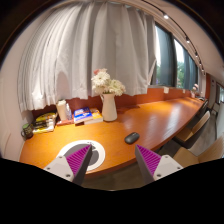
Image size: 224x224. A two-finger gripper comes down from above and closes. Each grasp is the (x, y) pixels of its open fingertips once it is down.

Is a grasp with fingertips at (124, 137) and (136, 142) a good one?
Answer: Yes

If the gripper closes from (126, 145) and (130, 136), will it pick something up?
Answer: No

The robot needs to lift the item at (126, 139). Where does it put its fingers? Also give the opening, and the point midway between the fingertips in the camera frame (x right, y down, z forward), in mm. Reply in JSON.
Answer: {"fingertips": [[124, 137], [133, 145]], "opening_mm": 81, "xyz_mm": [93, 164, 464]}

